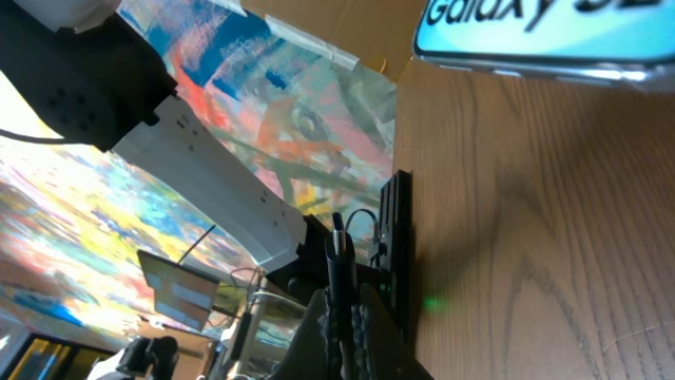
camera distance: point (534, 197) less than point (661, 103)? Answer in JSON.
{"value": false}

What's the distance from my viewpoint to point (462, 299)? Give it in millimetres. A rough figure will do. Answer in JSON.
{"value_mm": 332}

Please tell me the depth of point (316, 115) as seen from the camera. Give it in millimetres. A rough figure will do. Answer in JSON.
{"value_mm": 978}

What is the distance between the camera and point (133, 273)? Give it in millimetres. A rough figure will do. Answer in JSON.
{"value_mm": 2260}

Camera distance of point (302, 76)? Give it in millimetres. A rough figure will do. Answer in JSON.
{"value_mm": 884}

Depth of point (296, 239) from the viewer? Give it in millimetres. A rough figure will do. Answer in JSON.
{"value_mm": 373}

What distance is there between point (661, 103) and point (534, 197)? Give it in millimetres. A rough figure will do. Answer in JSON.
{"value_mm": 104}

